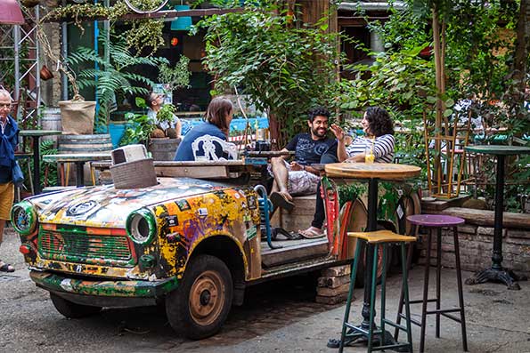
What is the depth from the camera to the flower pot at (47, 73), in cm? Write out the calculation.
Opposite edges: (45, 65), (45, 80)
True size parallel to the image plane ≈ 25.8 cm
Size in pixels = 80 - 65 = 15 px
Focal length ≈ 800 px
Depth = focal length · true size / size in pixels = 800 · 25.8 / 15 = 1376.0 cm
